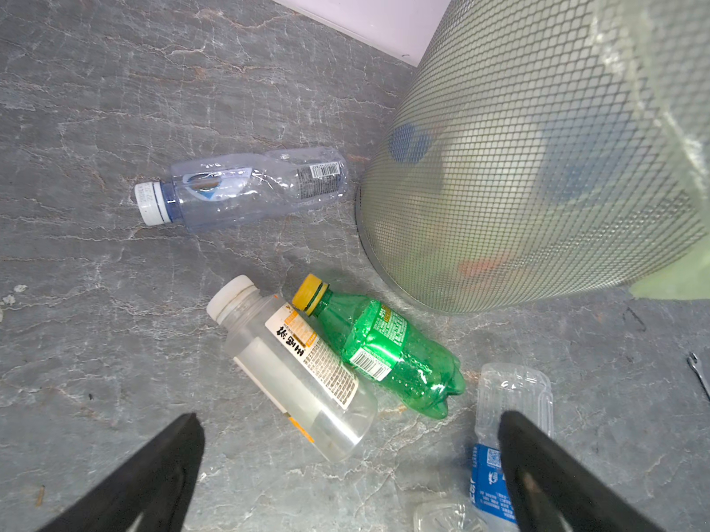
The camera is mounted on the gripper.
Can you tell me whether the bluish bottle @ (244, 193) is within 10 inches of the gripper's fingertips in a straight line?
Yes.
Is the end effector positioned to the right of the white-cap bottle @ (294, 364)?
Yes.
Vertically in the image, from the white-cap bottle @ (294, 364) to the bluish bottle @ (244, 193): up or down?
up
